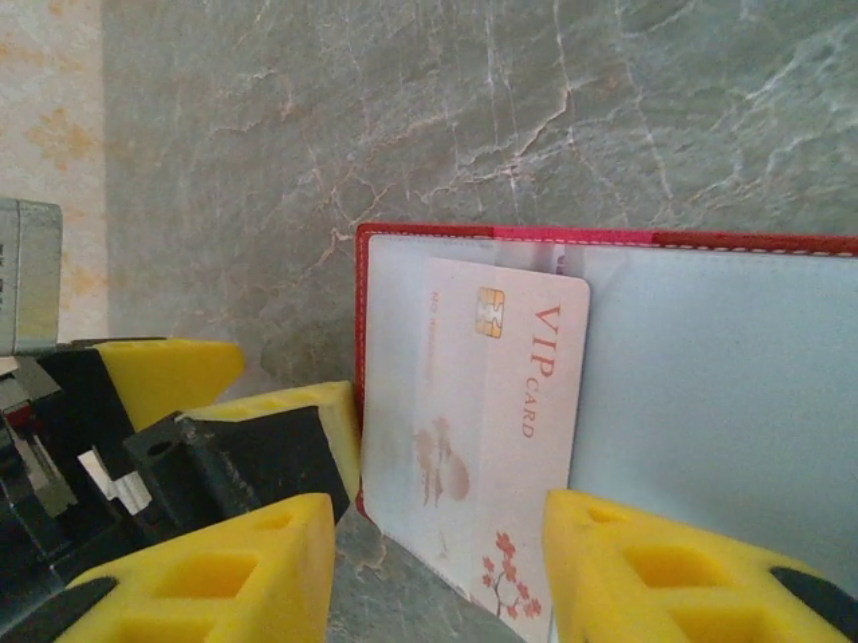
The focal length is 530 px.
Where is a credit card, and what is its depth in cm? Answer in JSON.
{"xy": [502, 429], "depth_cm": 12.8}
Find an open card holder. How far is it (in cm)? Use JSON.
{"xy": [711, 375], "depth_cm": 9.4}
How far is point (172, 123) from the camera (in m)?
0.341
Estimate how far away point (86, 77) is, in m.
0.511
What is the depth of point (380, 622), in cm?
19.3
